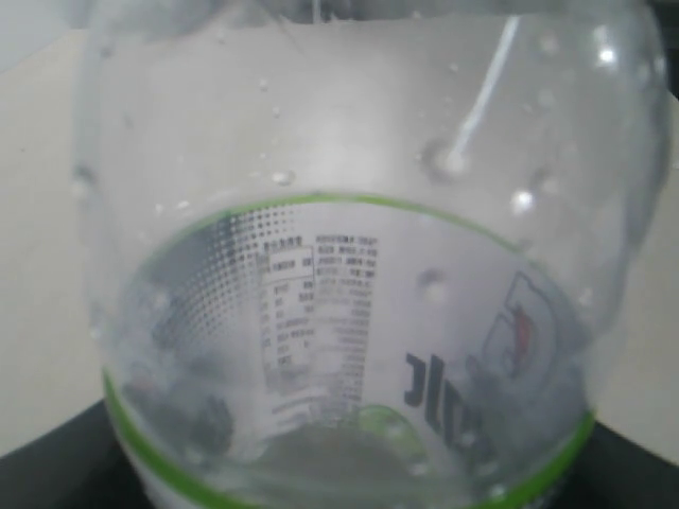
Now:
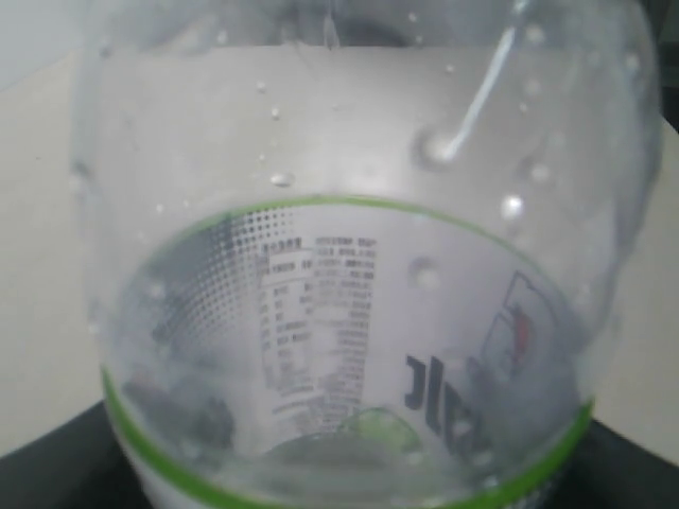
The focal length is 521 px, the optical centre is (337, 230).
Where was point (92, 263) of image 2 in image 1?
[84, 252]
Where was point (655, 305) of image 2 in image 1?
[654, 266]
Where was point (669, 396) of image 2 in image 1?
[671, 355]
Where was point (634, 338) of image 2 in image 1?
[634, 300]
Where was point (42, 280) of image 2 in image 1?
[35, 271]
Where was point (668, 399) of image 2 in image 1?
[670, 358]
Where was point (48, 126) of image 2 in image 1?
[33, 116]
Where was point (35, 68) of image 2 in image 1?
[17, 58]
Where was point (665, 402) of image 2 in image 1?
[667, 362]
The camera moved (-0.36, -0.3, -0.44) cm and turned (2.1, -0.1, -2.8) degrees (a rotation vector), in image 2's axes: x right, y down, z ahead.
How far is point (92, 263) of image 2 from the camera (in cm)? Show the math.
Match in image 1: (84, 252)
Lens distortion: small
Corrected for the turn = (84, 252) rotated by (-2.1, 0.1, 2.8) degrees = (83, 259)
Shift in x = 83 - 92 = -9 px, too small to triangulate
Depth ≈ 32.9 cm
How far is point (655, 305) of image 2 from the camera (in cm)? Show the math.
Match in image 1: (654, 266)
Lens distortion: small
Corrected for the turn = (654, 266) rotated by (-2.1, 0.1, 2.8) degrees = (654, 301)
Shift in y = 301 - 305 = -4 px, too small to triangulate
Depth ≈ 28.7 cm
